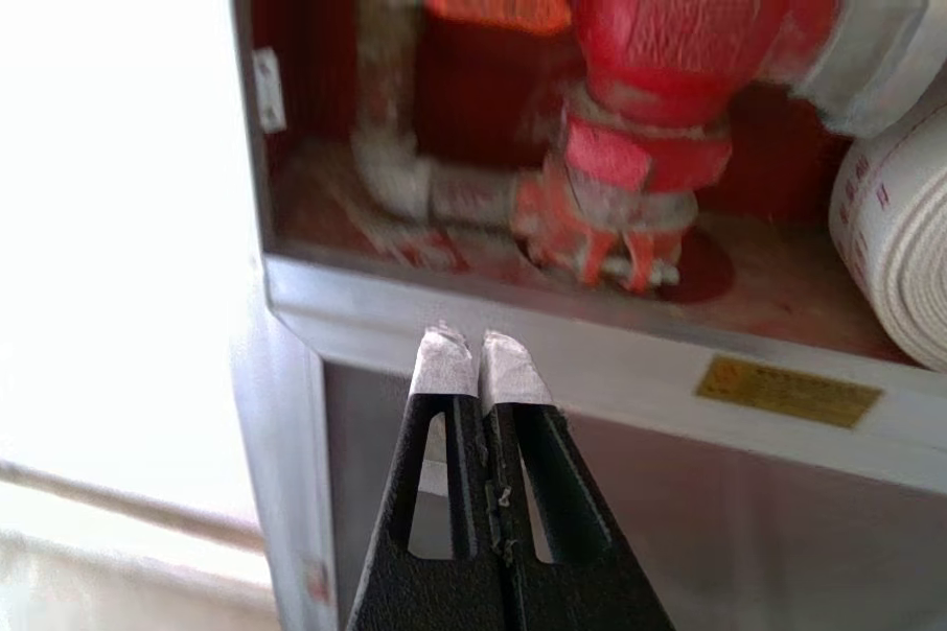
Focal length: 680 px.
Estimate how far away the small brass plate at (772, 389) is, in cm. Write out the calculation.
True size ~ 9.1 cm
Endpoints: (704, 375), (869, 409)
Size in pixels = sqrt((869 - 704)**2 + (409 - 375)**2) = 168 px
Distance = focal length * true size / size in pixels = 680 * 9.1 / 168 = 36.8 cm
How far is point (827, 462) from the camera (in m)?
0.406
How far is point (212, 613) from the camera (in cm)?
122.8
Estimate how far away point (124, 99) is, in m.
0.607
